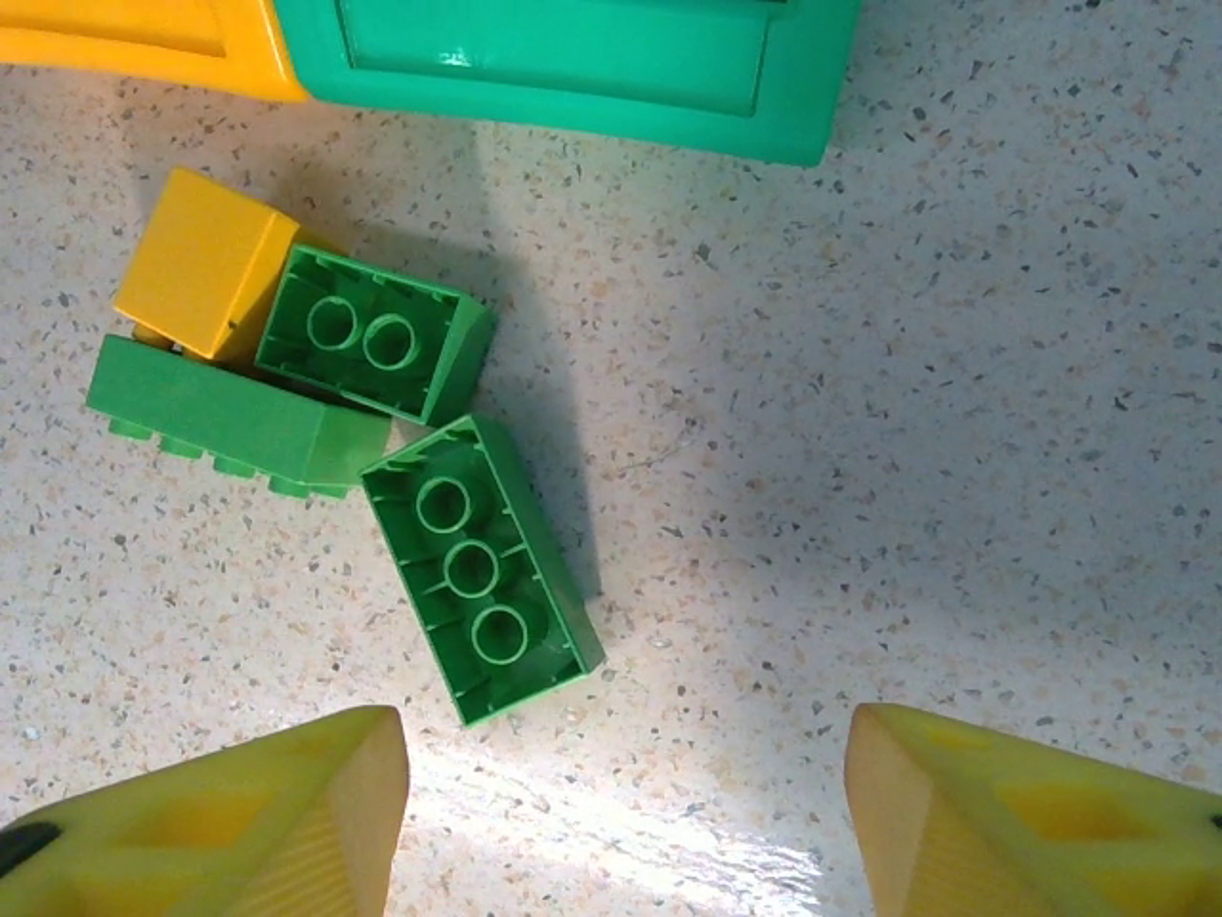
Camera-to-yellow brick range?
About 17.5 cm
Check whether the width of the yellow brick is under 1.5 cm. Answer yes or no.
No
